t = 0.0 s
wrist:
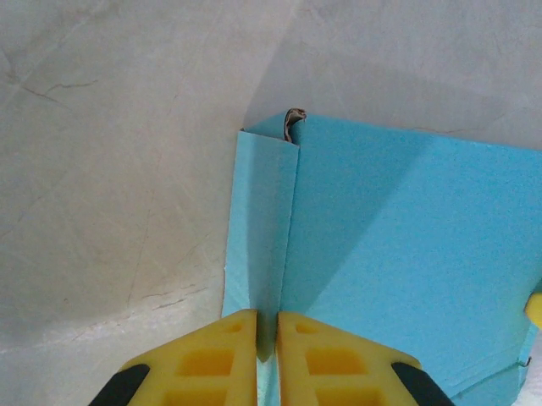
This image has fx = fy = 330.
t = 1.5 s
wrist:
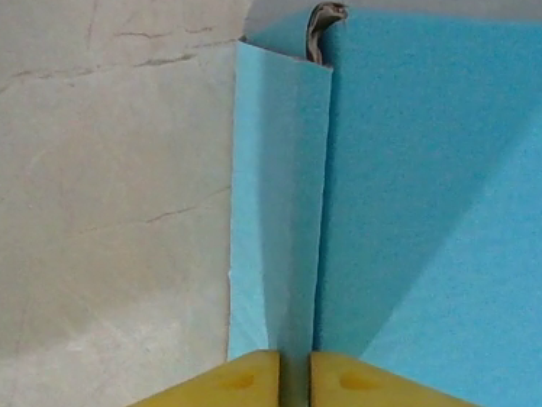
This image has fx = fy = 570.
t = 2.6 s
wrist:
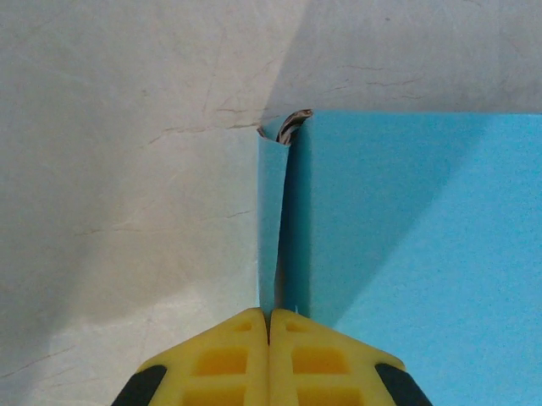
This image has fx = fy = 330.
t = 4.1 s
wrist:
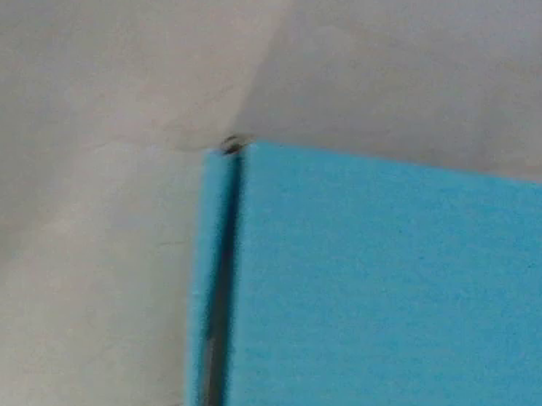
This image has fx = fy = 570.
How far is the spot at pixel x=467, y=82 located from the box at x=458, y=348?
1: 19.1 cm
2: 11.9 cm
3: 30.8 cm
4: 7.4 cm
2
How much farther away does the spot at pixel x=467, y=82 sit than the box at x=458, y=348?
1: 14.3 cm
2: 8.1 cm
2
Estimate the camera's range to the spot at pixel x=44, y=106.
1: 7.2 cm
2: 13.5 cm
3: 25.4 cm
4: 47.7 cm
2
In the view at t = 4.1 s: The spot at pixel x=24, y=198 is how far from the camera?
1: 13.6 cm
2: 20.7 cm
1
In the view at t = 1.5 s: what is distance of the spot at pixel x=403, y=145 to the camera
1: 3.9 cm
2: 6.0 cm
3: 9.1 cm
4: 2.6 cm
3
